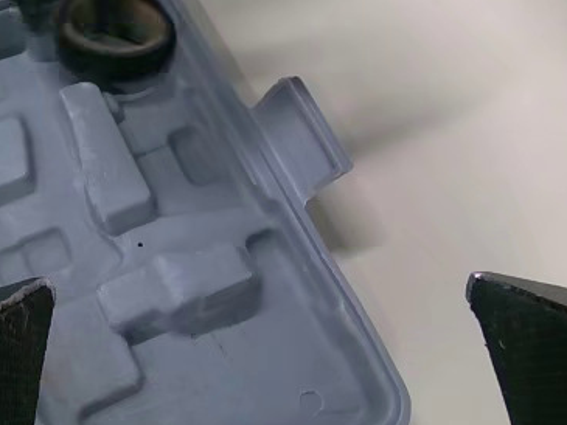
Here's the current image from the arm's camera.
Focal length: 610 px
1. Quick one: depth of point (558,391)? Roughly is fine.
8 cm
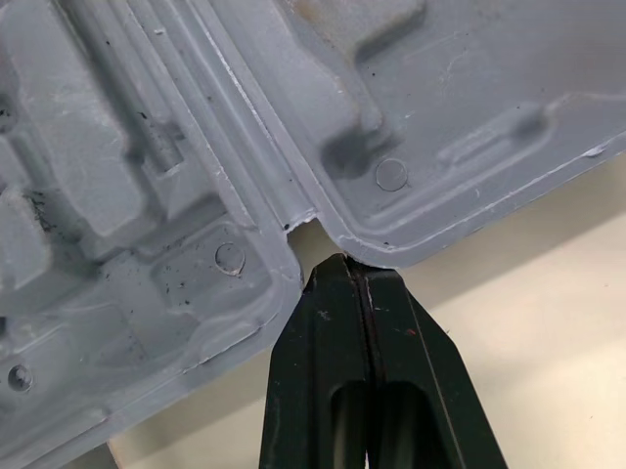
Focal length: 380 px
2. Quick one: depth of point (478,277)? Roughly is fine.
11 cm
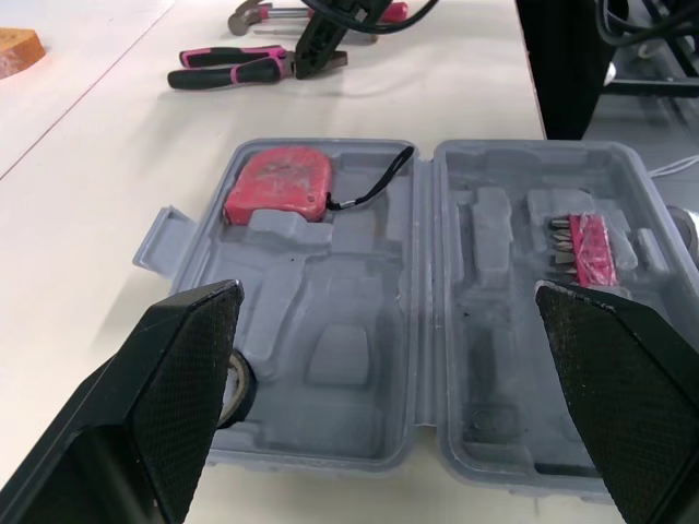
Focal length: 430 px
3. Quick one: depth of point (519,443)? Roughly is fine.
17 cm
